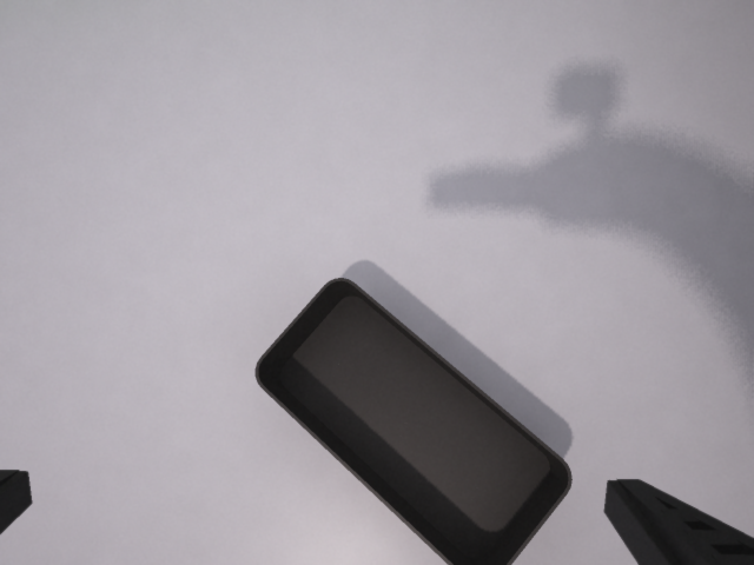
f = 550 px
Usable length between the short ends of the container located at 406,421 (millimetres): 246
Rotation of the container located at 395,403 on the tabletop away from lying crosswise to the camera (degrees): 41
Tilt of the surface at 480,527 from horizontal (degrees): 0
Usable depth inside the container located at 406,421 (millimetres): 68
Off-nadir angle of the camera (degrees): 14
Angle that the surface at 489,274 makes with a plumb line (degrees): 90
